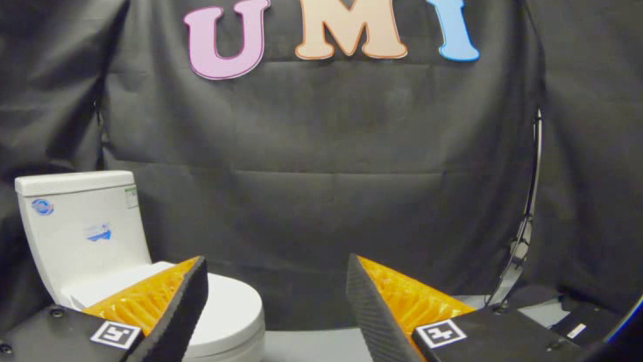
Less than 100 cm between the lens and the point at [333, 106]?
A) Yes
B) No
A
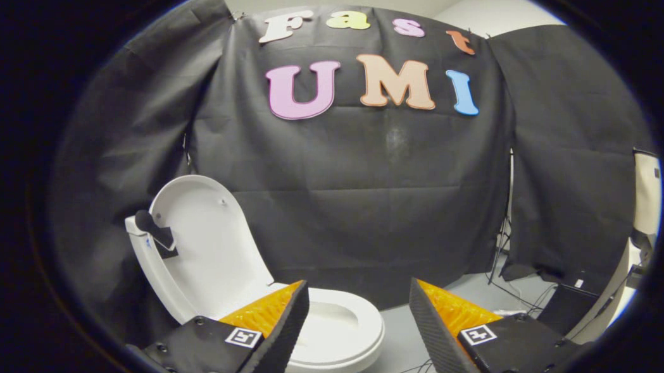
Less than 40 cm between the lens and the point at [319, 61]?
A) Yes
B) No
B
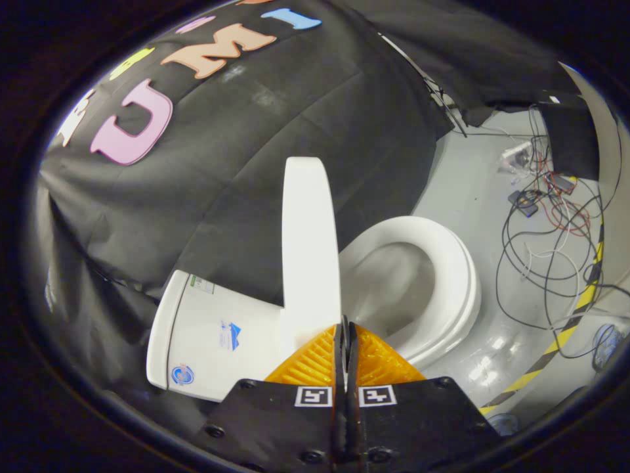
Less than 30 cm between the lens and the point at [277, 163]?
A) No
B) Yes
A
